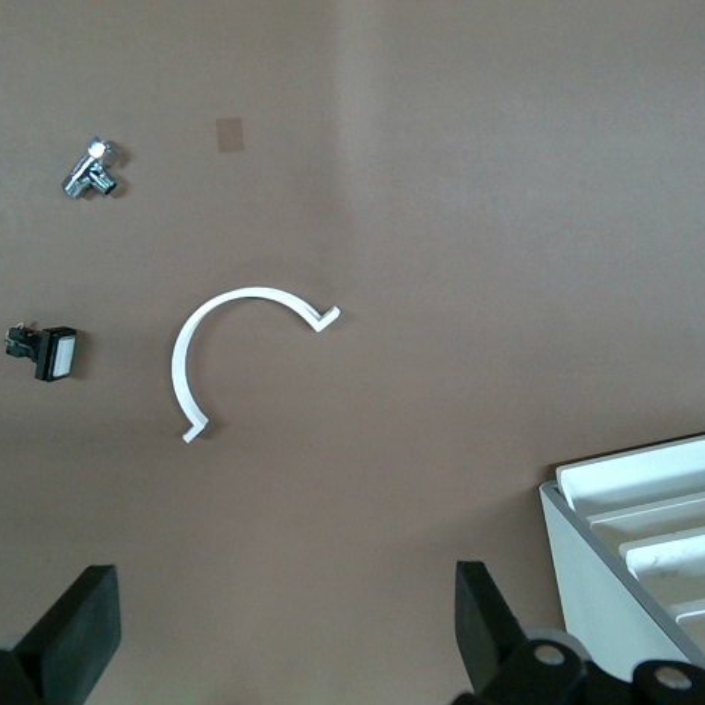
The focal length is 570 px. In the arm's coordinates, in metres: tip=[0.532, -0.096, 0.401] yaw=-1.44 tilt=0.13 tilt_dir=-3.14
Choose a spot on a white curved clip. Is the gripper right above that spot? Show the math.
White curved clip: pixel (316, 319)
Spot straight below the gripper: (322, 333)
Error right in the image ~ -0.005 m
Error up in the image ~ 0.016 m
Image right, in the arm's axes = (cos(yaw), sin(yaw)) = (cos(-1.44), sin(-1.44)) = (0.130, -0.991)
Image up, in the arm's axes = (-sin(yaw), cos(yaw)) = (0.991, 0.130)
Move = error right * image right + error up * image up = -0.005 * (0.130, -0.991) + 0.016 * (0.991, 0.130) = (0.015, 0.007) m
Goal = tip + move = (0.532, -0.096) + (0.015, 0.007) = (0.547, -0.089) m
Length of the move = sqrt(0.015**2 + 0.007**2) = 0.017 m
Lined up (within 0.02 m)? 0.017 < 0.02, so yes
